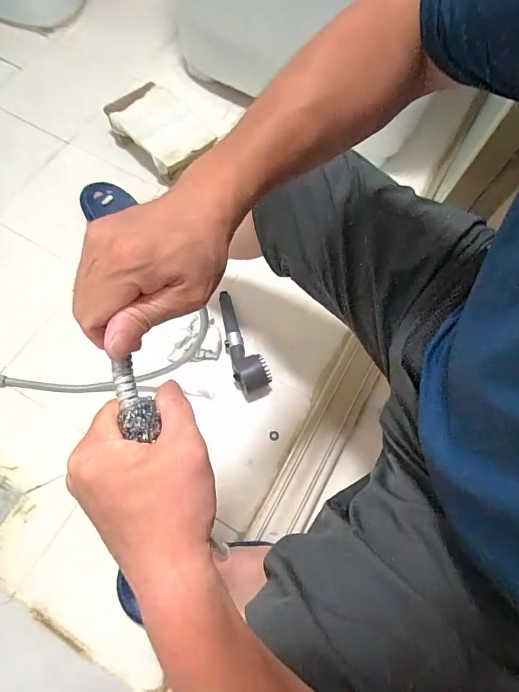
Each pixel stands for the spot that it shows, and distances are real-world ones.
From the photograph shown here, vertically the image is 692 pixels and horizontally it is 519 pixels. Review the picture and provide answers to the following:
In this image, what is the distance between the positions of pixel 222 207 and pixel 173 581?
0.758 ft

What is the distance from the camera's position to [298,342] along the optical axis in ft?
2.934

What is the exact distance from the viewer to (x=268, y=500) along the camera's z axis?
776 mm

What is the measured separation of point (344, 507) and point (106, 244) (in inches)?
14.30

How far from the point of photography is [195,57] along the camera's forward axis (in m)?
1.083

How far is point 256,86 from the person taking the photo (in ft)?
3.780

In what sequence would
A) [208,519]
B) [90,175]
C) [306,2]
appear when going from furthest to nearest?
1. [90,175]
2. [306,2]
3. [208,519]

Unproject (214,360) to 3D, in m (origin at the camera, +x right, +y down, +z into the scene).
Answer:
(-0.098, 0.033, 0.881)

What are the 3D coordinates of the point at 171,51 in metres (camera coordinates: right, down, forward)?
(-0.231, -0.772, 1.084)

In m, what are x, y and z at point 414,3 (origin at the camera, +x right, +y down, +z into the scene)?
(0.108, -0.240, 0.297)

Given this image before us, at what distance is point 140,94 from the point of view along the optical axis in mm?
1021

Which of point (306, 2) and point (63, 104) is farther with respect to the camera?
point (63, 104)

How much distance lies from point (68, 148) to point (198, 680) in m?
1.185

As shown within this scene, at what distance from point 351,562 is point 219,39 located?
1.168m

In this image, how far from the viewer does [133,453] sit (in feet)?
0.772

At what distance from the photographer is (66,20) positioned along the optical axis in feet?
4.181

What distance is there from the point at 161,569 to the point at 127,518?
3.3 centimetres

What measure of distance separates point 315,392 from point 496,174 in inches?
18.87

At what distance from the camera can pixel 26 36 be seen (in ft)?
3.944

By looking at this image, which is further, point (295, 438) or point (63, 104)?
point (63, 104)

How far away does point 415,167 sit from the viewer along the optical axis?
1036 millimetres

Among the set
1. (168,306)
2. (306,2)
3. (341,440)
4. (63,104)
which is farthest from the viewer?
(63,104)

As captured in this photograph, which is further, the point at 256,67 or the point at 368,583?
the point at 256,67
